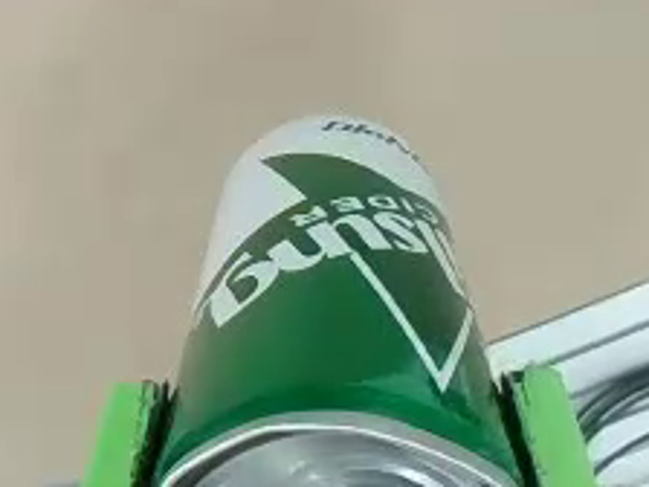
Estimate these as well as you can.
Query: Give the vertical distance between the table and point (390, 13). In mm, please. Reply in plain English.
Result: Point (390, 13) is 0 millimeters above the table.
